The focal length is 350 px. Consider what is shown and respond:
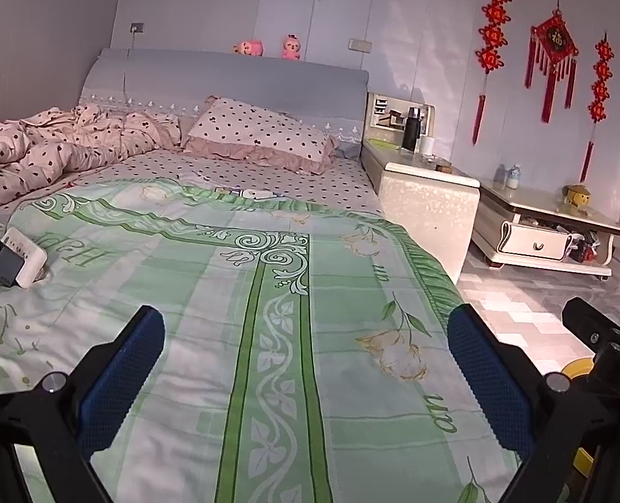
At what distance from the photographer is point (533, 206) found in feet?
6.471

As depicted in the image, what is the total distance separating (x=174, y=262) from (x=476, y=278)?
1.807 meters

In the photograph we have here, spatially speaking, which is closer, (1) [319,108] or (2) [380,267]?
(2) [380,267]

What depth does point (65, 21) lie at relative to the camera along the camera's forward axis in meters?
1.513

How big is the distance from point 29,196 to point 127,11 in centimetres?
214.3

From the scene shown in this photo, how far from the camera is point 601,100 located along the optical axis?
85.03 inches

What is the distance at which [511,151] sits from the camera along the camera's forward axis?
241.9 centimetres

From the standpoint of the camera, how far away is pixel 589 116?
7.328ft

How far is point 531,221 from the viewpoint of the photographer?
6.549 feet

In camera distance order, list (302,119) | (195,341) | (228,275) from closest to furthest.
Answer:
(195,341), (228,275), (302,119)

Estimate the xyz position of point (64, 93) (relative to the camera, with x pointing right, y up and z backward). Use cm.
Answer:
(-168.3, 101.3, -178.8)

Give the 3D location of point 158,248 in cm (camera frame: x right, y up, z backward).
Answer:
(-30.6, 0.1, -67.2)

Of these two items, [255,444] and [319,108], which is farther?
[319,108]

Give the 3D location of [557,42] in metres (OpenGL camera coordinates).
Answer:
(2.085, 1.646, -1.997)

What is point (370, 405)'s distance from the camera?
38.5 centimetres

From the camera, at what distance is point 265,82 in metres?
2.033

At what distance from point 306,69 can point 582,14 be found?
258.9 cm

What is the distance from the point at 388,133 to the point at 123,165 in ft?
5.253

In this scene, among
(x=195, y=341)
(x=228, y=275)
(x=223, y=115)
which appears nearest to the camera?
(x=195, y=341)

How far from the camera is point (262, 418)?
0.354 metres

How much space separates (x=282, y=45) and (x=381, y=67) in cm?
72.0

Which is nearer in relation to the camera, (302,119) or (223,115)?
(223,115)

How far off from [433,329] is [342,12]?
2.350 m
